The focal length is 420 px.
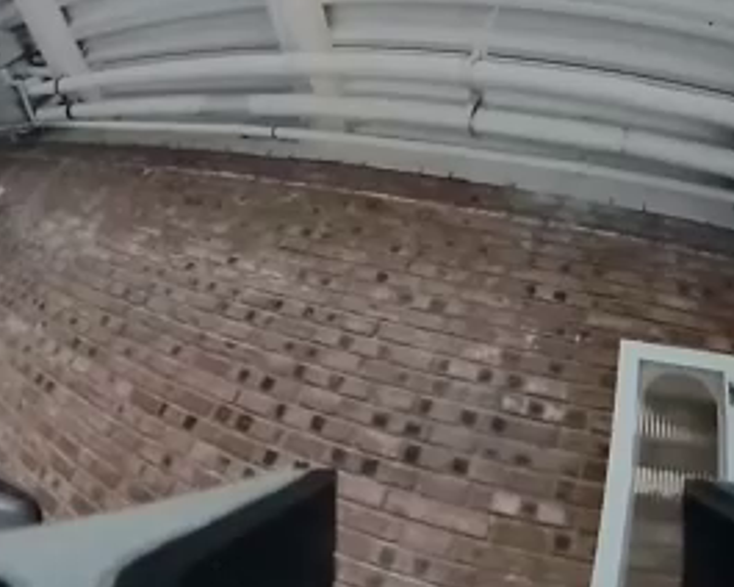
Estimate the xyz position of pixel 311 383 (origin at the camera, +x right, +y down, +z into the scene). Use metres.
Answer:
(-0.150, 0.236, 1.145)

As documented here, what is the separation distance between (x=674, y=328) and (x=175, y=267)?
1658mm

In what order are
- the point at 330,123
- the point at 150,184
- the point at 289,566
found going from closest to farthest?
the point at 289,566 → the point at 330,123 → the point at 150,184

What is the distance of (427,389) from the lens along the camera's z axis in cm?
105.0

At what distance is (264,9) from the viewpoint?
1.688 metres

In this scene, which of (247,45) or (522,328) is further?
(247,45)

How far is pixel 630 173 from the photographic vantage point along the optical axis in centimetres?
110.9

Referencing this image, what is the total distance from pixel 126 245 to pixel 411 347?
1.300 metres

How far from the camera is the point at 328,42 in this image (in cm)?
166.7

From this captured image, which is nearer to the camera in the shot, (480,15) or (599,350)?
(599,350)

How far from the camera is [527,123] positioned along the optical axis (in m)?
1.155

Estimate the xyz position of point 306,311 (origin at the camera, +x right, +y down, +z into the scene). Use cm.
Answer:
(-18.1, 5.3, 129.5)

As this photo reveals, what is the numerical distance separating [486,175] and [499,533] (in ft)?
3.888

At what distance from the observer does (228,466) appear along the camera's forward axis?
1066 millimetres

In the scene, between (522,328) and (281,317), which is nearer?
(522,328)

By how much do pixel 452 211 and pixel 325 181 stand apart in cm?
54.6

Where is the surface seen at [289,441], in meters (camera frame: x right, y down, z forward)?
(-0.203, 0.364, 1.064)

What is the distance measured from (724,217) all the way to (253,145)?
198.5 cm

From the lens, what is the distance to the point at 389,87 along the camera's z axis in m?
1.493

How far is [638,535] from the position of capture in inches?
24.03

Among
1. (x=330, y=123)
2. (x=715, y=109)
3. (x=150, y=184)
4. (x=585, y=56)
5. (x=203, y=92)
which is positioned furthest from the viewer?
(x=150, y=184)

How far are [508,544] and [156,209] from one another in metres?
1.810

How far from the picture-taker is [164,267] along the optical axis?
1.578 m
